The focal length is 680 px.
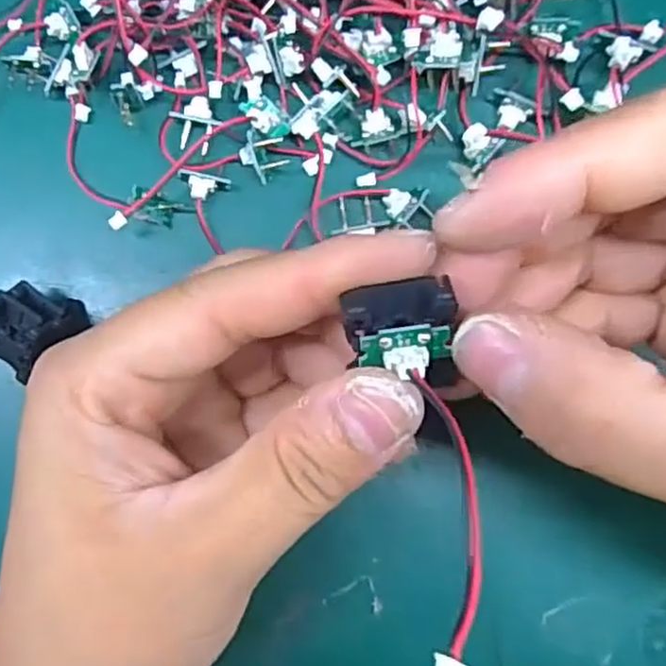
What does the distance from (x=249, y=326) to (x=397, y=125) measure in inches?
3.87

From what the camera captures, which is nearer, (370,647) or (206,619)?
(206,619)

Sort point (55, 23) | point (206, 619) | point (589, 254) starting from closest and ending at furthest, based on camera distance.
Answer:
point (206, 619), point (589, 254), point (55, 23)

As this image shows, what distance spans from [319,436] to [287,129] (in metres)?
0.107

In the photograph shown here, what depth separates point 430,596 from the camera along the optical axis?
0.204 meters

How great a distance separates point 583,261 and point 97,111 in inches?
5.71

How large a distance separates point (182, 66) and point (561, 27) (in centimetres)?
10.7

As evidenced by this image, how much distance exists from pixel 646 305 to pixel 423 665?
0.383 feet

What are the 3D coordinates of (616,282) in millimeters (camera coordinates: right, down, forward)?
(55, -10, 150)

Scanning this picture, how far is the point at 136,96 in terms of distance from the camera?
0.195 metres

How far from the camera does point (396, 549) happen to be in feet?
0.669

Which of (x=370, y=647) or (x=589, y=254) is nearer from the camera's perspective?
(x=589, y=254)

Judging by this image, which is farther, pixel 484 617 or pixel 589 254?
pixel 484 617

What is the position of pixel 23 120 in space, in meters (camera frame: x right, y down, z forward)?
(-0.098, -0.067, 0.200)

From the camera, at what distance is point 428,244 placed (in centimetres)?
12.7

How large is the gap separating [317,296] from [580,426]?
48mm

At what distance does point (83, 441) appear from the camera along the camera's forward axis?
12.8 cm

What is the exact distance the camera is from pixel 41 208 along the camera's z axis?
0.202 meters

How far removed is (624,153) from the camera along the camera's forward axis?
11.6cm

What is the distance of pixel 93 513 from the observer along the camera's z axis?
0.125 metres

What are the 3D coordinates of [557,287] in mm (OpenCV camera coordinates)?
(43, -9, 148)

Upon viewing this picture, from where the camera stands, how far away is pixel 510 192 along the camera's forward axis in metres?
0.119

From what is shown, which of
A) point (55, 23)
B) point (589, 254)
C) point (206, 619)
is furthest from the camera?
point (55, 23)
